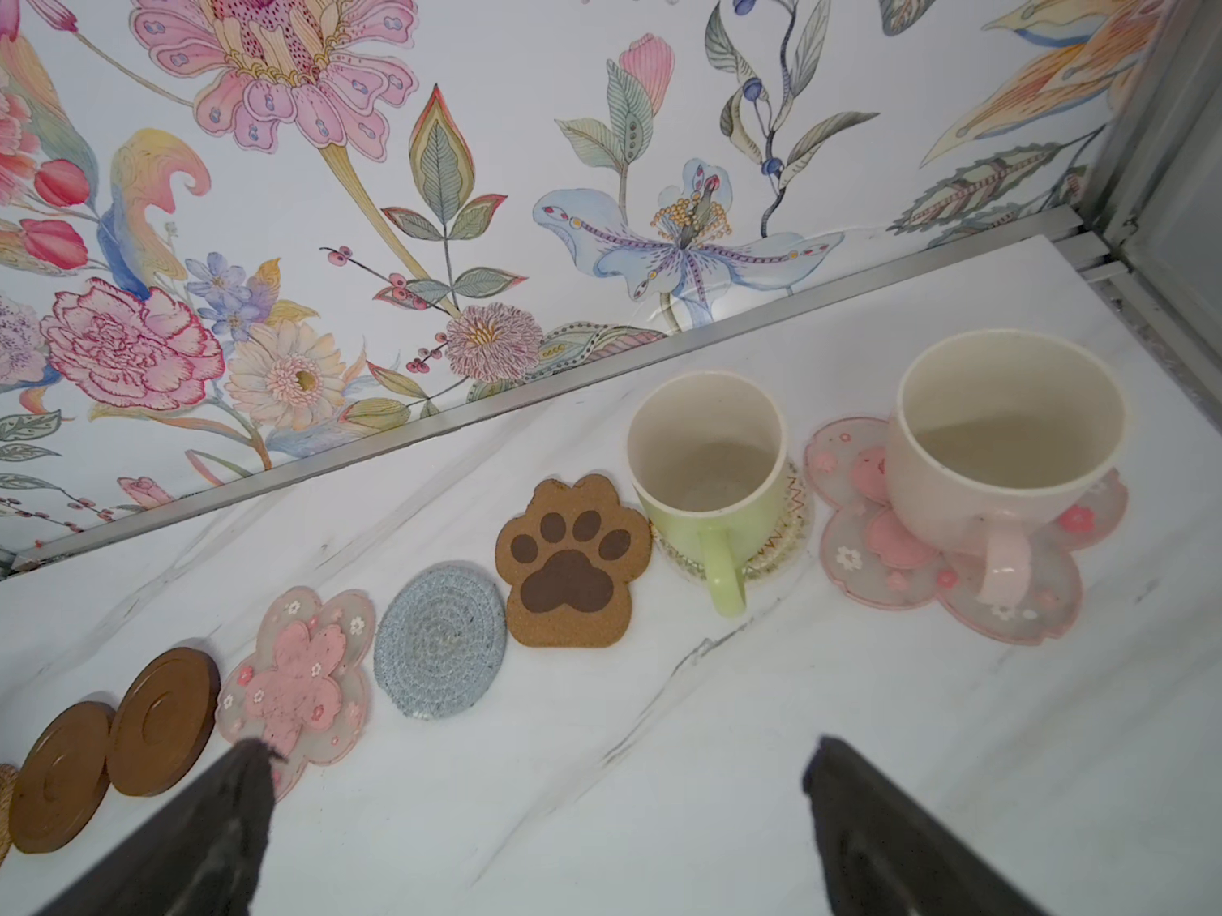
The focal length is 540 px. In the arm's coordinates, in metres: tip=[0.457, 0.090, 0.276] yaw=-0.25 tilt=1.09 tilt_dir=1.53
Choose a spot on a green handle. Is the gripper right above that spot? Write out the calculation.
Green handle: at (724, 579)
Where the gripper would land: (704, 815)
Offset right in the image ≈ 0.036 m
Offset up in the image ≈ 0.087 m
Image right, in the arm's axes = (cos(yaw), sin(yaw)) = (cos(-0.25), sin(-0.25)) = (0.969, -0.247)
Image up, in the arm's axes = (-sin(yaw), cos(yaw)) = (0.247, 0.969)
Move = offset right × image right + offset up × image up = 0.036 × (0.969, -0.247) + 0.087 × (0.247, 0.969) = (0.056, 0.075) m
Target = tip + move = (0.457, 0.090) + (0.056, 0.075) = (0.513, 0.165) m
Distance to move = √(0.056² + 0.075²) = 0.094 m
Lined up (within 0.02 m)? 0.094 ≥ 0.02, so no
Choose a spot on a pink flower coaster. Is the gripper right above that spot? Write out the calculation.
Pink flower coaster: at (297, 691)
Where the gripper would land: (704, 815)
Offset right in the image ≈ -0.300 m
Offset up in the image ≈ 0.085 m
Image right, in the arm's axes = (cos(yaw), sin(yaw)) = (cos(-0.25), sin(-0.25)) = (0.969, -0.247)
Image up, in the arm's axes = (-sin(yaw), cos(yaw)) = (0.247, 0.969)
Move = offset right × image right + offset up × image up = -0.300 × (0.969, -0.247) + 0.085 × (0.247, 0.969) = (-0.270, 0.156) m
Target = tip + move = (0.457, 0.090) + (-0.270, 0.156) = (0.187, 0.246) m
Distance to move = √((-0.270)² + 0.156²) = 0.312 m
Lined up (within 0.02 m)? 0.312 ≥ 0.02, so no
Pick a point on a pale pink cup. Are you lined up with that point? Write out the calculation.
Pale pink cup: at (1010, 410)
Where the gripper would land: (704, 815)
Offset right in the image ≈ 0.187 m
Offset up in the image ≈ 0.159 m
Image right, in the arm's axes = (cos(yaw), sin(yaw)) = (cos(-0.25), sin(-0.25)) = (0.969, -0.247)
Image up, in the arm's axes = (-sin(yaw), cos(yaw)) = (0.247, 0.969)
Move = offset right × image right + offset up × image up = 0.187 × (0.969, -0.247) + 0.159 × (0.247, 0.969) = (0.220, 0.108) m
Target = tip + move = (0.457, 0.090) + (0.220, 0.108) = (0.677, 0.198) m
Distance to move = √(0.220² + 0.108²) = 0.245 m
Lined up (within 0.02 m)? 0.245 ≥ 0.02, so no
